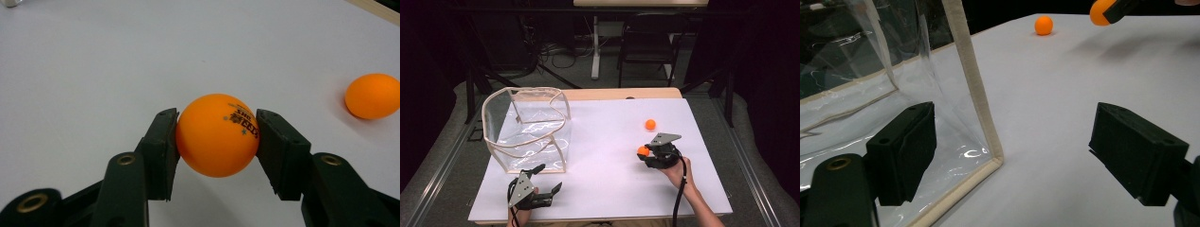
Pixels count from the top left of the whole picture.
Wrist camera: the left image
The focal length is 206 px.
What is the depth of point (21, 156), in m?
0.149
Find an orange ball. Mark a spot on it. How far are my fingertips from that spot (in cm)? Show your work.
Where the fingertips would meet: at (216, 125), depth ≈ 11.2 cm
Orange ball: at (217, 135), depth ≈ 8.2 cm
Forward = object depth − fingertip depth = 8.2 − 11.2 = -3.0 cm
Right of the fingertips ≈ -0.2 cm
Down from the fingertips ≈ 0.2 cm
Total distance = √(forward² + right² + down²) = √((-3.0)² + (-0.2)² + 0.2²) = 3.0 cm
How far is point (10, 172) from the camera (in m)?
0.143
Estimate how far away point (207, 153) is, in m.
0.083
